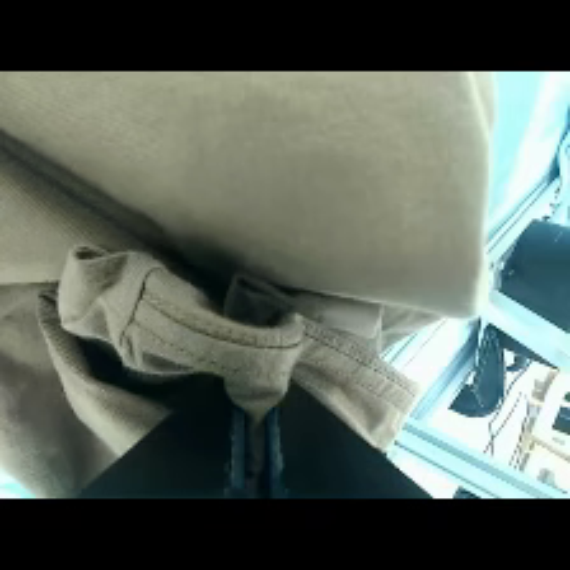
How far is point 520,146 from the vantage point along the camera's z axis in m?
0.567

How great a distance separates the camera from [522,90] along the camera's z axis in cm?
52.3

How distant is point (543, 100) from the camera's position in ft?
1.878

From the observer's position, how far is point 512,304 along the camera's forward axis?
0.561 m

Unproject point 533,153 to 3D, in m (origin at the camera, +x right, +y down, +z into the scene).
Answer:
(0.265, -0.140, 0.607)

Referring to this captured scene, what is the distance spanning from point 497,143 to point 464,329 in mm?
180

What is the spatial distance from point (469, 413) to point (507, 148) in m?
0.289

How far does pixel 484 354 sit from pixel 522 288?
7.8cm

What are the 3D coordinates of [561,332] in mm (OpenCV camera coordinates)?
(255, 32, 527)

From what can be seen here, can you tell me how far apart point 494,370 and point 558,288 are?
110 mm

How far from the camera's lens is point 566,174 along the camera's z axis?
0.699 metres

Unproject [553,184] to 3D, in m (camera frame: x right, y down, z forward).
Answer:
(0.325, -0.125, 0.691)

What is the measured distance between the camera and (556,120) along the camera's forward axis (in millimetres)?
626

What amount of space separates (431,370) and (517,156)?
21.6 cm

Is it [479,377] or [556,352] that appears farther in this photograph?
[479,377]

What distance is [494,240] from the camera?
597 millimetres

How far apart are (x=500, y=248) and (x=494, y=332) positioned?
87 millimetres

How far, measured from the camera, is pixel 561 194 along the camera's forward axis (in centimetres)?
71.1

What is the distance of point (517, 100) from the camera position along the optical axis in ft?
1.719
